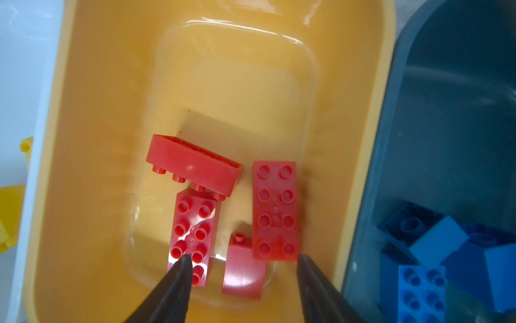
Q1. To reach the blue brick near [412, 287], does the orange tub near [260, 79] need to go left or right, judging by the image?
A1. Right

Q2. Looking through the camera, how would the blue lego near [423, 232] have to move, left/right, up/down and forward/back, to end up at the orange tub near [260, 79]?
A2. Left by 104 millimetres, up by 107 millimetres, forward by 31 millimetres

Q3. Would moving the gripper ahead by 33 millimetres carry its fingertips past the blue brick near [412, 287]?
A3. Yep

